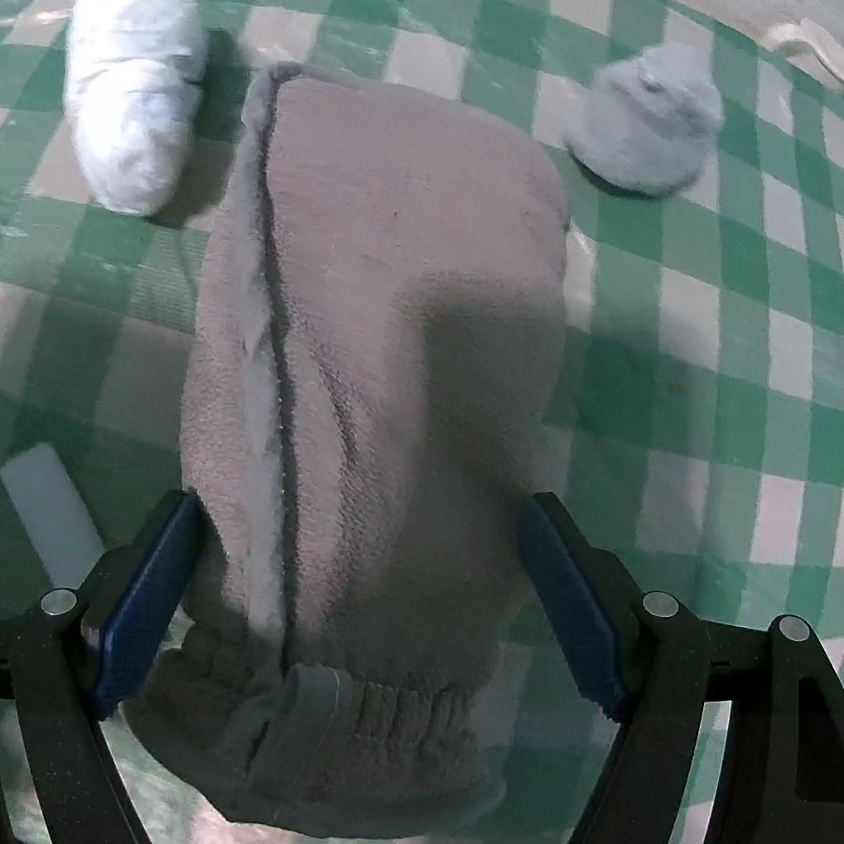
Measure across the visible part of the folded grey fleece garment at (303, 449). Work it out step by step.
Real size ≈ 8.6 cm
Opposite edges: (180, 430), (533, 487)
Apparent size = sqrt((533 - 180)^2 + (487 - 430)^2) = 358 px
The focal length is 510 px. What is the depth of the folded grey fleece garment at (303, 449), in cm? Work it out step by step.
Distance from the camera = focal length * real size / apparent size = 510 * 8.6 / 358 = 12.3 cm
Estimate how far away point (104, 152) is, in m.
0.13
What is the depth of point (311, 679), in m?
0.09
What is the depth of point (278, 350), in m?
0.12
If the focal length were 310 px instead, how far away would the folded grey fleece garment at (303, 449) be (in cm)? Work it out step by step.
Distance from the camera = focal length * real size / apparent size = 310 * 8.6 / 358 = 7.4 cm
